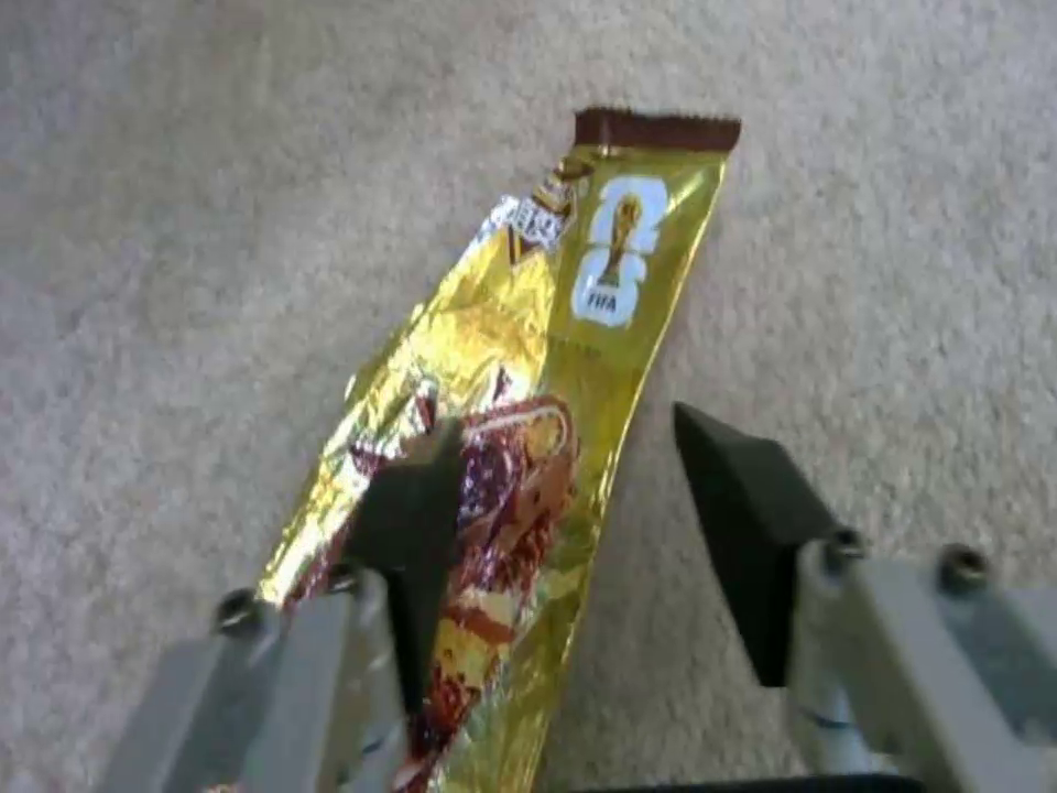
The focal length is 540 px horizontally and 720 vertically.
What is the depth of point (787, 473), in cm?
9.4
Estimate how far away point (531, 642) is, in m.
0.116
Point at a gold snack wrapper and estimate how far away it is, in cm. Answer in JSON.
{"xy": [534, 343], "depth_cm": 13.3}
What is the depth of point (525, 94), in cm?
17.1
